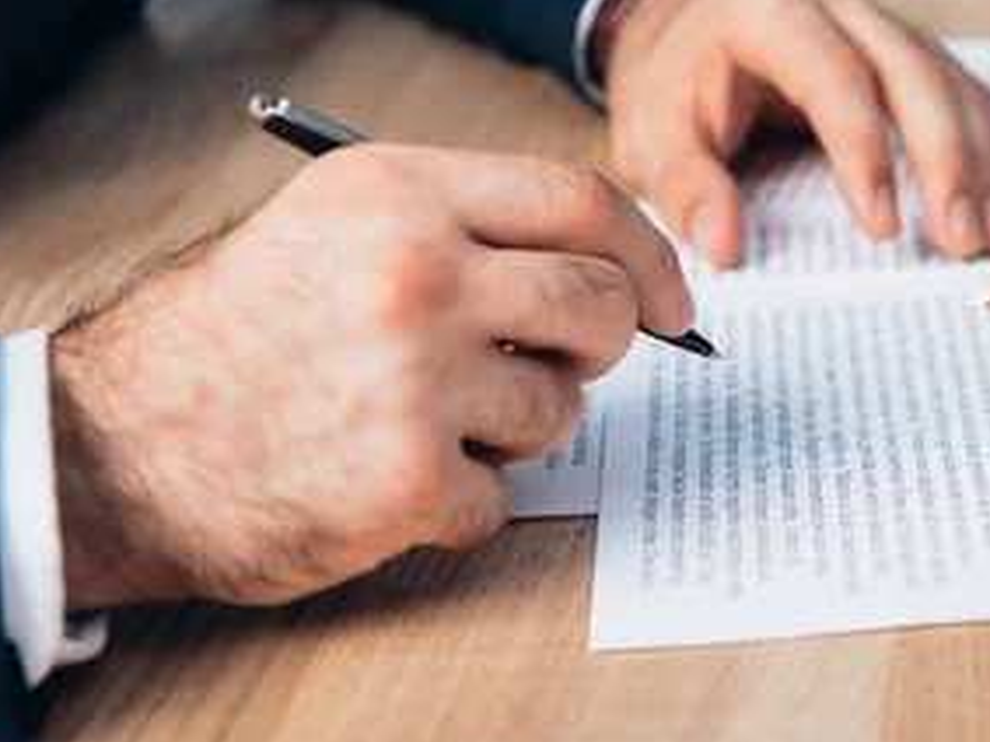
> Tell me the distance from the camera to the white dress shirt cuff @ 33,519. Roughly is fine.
699 mm.
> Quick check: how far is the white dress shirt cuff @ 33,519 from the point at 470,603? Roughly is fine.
98 mm.
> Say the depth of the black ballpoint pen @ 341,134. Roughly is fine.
787 mm.
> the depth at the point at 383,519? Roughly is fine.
709 mm.
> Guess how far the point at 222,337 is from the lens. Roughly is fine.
718 mm.
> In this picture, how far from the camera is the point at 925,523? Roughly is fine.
733 mm.
